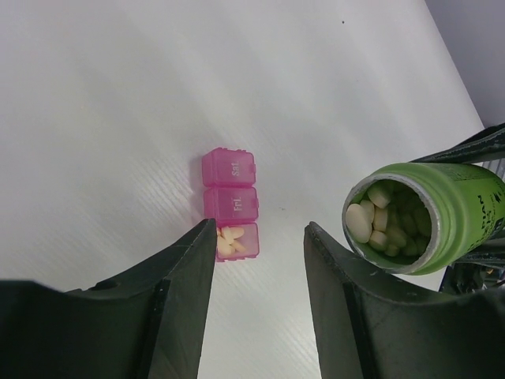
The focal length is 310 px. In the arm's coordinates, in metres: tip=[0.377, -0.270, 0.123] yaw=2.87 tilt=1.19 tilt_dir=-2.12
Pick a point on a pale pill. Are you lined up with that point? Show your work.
Pale pill: pixel (358, 224)
Spot straight below the gripper: (185, 241)
Error right in the picture ≈ 0.029 m
Error up in the picture ≈ 0.001 m
Picture right, in the arm's axes = (cos(yaw), sin(yaw)) = (cos(2.87), sin(2.87)) = (-0.963, 0.268)
Picture up, in the arm's axes = (-sin(yaw), cos(yaw)) = (-0.268, -0.963)
Move = error right * picture right + error up * picture up = 0.029 * (-0.963, 0.268) + 0.001 * (-0.268, -0.963) = (-0.028, 0.007) m
New position = tip + move = (0.377, -0.270) + (-0.028, 0.007) = (0.349, -0.263) m
Distance to move = sqrt((-0.028)^2 + 0.007^2) = 0.029 m
Lined up (within 0.02 m)? 0.029 >= 0.02, so no
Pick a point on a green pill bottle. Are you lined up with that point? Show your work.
Green pill bottle: pixel (461, 197)
Spot straight below the gripper: (185, 241)
Error right in the picture ≈ 0.050 m
Error up in the picture ≈ 0.009 m
Picture right, in the arm's axes = (cos(yaw), sin(yaw)) = (cos(2.87), sin(2.87)) = (-0.963, 0.268)
Picture up, in the arm's axes = (-sin(yaw), cos(yaw)) = (-0.268, -0.963)
Move = error right * picture right + error up * picture up = 0.050 * (-0.963, 0.268) + 0.009 * (-0.268, -0.963) = (-0.051, 0.005) m
New position = tip + move = (0.377, -0.270) + (-0.051, 0.005) = (0.326, -0.265) m
Distance to move = sqrt((-0.051)^2 + 0.005^2) = 0.051 m
Lined up (within 0.02 m)? 0.051 >= 0.02, so no
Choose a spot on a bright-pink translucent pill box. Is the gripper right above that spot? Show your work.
Bright-pink translucent pill box: pixel (226, 167)
Spot straight below the gripper: (185, 241)
Error right in the picture ≈ 0.021 m
Error up in the picture ≈ 0.056 m
Picture right, in the arm's axes = (cos(yaw), sin(yaw)) = (cos(2.87), sin(2.87)) = (-0.963, 0.268)
Picture up, in the arm's axes = (-sin(yaw), cos(yaw)) = (-0.268, -0.963)
Move = error right * picture right + error up * picture up = 0.021 * (-0.963, 0.268) + 0.056 * (-0.268, -0.963) = (-0.035, -0.048) m
New position = tip + move = (0.377, -0.270) + (-0.035, -0.048) = (0.342, -0.318) m
Distance to move = sqrt((-0.035)^2 + (-0.048)^2) = 0.059 m
Lined up (within 0.02 m)? 0.059 >= 0.02, so no
